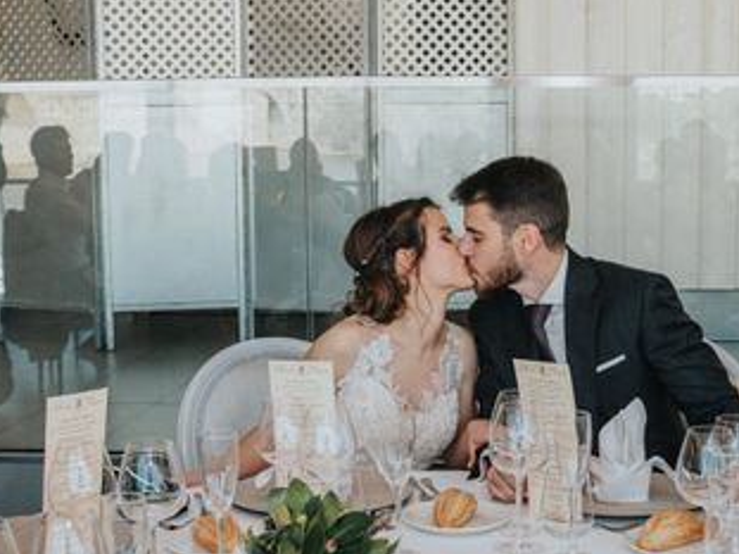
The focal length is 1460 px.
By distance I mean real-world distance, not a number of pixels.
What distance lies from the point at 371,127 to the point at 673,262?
45.7 inches

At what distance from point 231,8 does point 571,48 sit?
1666mm

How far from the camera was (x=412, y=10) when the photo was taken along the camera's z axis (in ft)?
21.3

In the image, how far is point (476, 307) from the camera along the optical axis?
349 cm

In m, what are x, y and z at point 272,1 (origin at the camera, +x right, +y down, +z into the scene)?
(-0.43, -1.22, 6.58)

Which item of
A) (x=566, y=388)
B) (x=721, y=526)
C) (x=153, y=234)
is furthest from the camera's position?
(x=153, y=234)

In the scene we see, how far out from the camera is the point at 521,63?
6986 millimetres

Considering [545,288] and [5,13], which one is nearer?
[545,288]

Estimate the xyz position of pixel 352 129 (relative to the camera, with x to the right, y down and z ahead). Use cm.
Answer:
(-6, -51, 512)

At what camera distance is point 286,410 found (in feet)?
7.73

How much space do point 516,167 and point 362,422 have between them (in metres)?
0.73

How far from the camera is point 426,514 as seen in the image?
2.41m

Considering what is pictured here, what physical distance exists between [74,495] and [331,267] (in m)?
3.35

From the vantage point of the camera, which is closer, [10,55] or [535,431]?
[535,431]

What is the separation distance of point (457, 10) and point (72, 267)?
2289 millimetres

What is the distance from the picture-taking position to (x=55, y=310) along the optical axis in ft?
17.6

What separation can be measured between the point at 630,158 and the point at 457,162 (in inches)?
23.7

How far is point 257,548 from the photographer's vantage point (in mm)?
1724

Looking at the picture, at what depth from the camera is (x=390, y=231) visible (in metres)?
3.34

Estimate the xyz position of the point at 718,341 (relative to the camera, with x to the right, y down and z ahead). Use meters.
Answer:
(1.30, 0.24, 5.37)

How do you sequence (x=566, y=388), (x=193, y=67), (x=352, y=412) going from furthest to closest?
(x=193, y=67) > (x=352, y=412) > (x=566, y=388)

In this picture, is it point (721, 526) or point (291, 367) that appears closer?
point (721, 526)

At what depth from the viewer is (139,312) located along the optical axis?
537 cm
